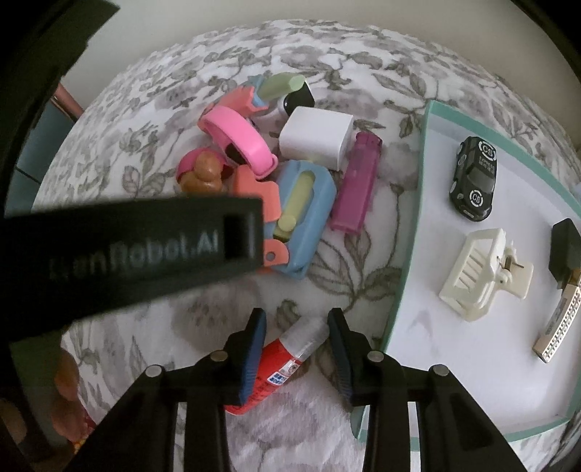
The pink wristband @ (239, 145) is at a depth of 11.8 cm.
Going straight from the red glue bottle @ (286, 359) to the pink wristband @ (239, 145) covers 12.2 cm.
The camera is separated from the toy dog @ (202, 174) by 12.4 cm.
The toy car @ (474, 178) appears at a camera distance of 10.6 cm.
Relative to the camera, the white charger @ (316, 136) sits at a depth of 12.7 cm.
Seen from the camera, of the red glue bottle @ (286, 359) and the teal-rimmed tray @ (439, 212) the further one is the teal-rimmed tray.
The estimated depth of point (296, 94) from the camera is 14.1 cm.
